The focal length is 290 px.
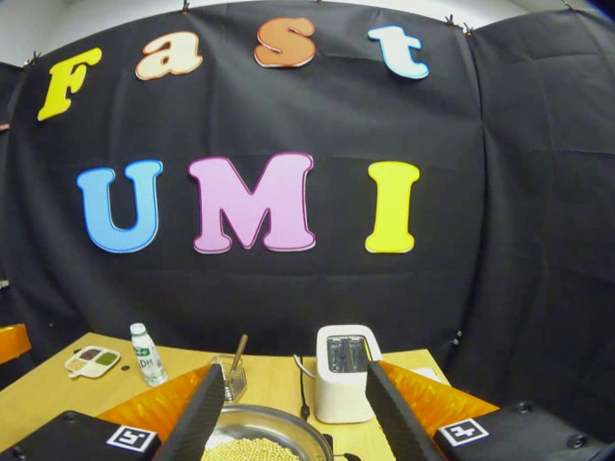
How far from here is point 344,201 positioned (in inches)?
33.11

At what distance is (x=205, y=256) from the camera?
0.842 metres

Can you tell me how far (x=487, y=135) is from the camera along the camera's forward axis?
2.702 ft

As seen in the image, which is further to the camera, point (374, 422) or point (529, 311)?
point (529, 311)

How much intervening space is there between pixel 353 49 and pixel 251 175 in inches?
24.27

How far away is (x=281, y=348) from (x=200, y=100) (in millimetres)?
966

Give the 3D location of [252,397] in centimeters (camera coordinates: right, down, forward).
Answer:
(-12.4, 44.2, 55.6)

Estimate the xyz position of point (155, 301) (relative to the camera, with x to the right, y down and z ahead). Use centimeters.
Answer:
(-51.7, 27.1, 85.1)

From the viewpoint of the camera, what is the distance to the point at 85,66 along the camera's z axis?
0.659m

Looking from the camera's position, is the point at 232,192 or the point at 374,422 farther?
the point at 232,192

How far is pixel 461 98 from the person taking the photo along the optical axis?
0.811 meters

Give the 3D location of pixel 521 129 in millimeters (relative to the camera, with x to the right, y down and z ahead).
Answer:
(691, -373, 674)

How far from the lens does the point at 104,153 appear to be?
741 mm

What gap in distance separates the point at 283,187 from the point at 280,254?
0.225 metres

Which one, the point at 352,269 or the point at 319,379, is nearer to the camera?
the point at 319,379

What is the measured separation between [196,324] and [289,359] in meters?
0.359

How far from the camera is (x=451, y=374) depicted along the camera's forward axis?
2.991 ft

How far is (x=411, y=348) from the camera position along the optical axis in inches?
36.07

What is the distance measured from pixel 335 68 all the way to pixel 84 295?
1.248 metres

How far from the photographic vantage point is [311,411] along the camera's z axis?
1.648ft

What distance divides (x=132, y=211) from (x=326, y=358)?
29.69 inches
